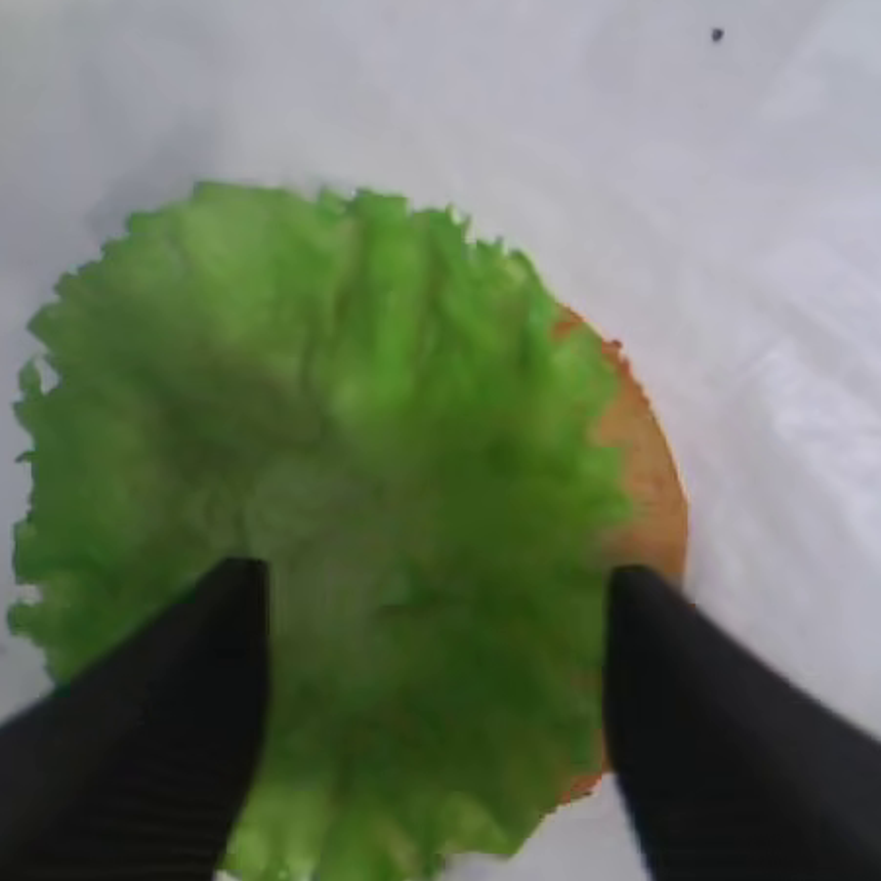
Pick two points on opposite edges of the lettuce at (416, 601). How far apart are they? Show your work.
Physical span ≈ 11.8 cm
Opposite edges: (104, 250), (587, 793)
Span in the image = √((587 − 104)² + (793 − 250)²) = 727 px
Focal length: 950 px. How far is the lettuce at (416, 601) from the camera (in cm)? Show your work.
Depth = focal length × physical span ÷ span in the image = 950 × 11.8 ÷ 727 = 15.4 cm
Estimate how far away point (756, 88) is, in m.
0.158
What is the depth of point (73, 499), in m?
0.163
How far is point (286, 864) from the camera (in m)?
0.152
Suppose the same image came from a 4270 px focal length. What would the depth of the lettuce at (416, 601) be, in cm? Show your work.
Depth = focal length × physical span ÷ span in the image = 4270 × 11.8 ÷ 727 = 69.3 cm
